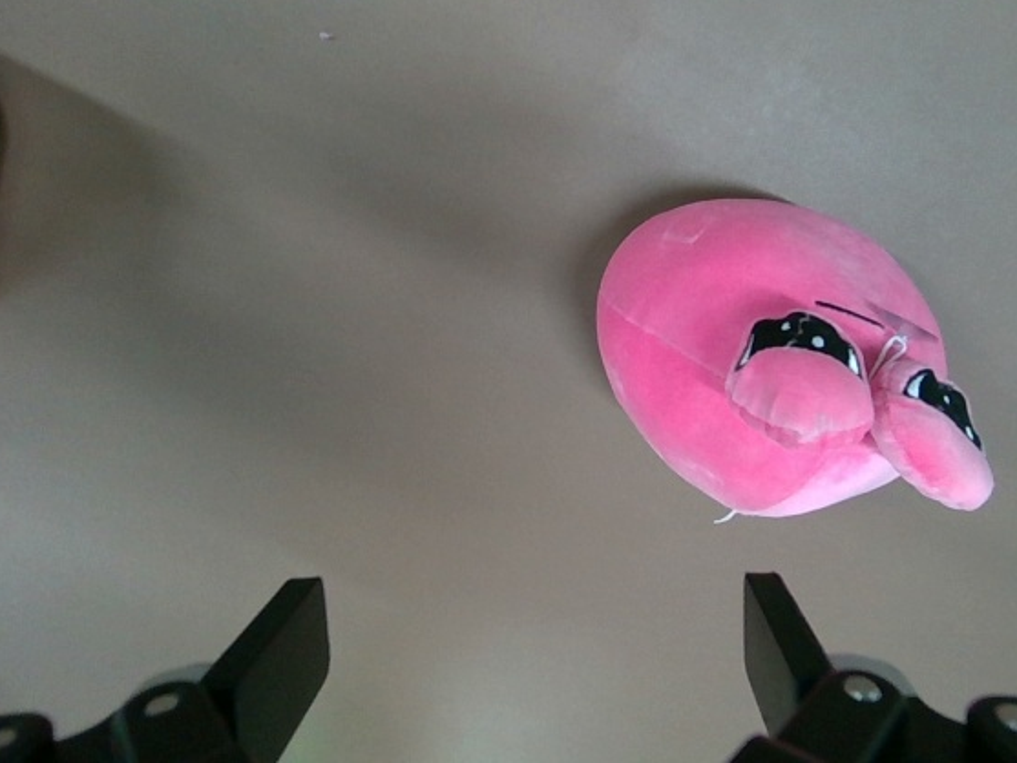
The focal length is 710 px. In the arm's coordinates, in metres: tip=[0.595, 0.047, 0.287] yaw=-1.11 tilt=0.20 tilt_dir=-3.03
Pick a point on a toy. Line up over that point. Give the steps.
Toy: at (771, 347)
Going straight down, the gripper lands at: (593, 283)
Error right in the image: about 0.075 m
Error up in the image: about 0.019 m (as if seen from straight overhead; perspective puts the point's pixel below the landing spot)
Image right, in the arm's axes = (cos(yaw), sin(yaw)) = (cos(-1.11), sin(-1.11)) = (0.445, -0.896)
Image up, in the arm's axes = (-sin(yaw), cos(yaw)) = (0.896, 0.445)
Move = error right * image right + error up * image up = 0.075 * (0.445, -0.896) + 0.019 * (0.896, 0.445) = (0.050, -0.059) m
Goal = tip + move = (0.595, 0.047) + (0.050, -0.059) = (0.645, -0.012) m
Distance to move = sqrt(0.050^2 + (-0.059)^2) = 0.077 m
Already lined up (within 0.02 m)? 0.077 >= 0.02, so no
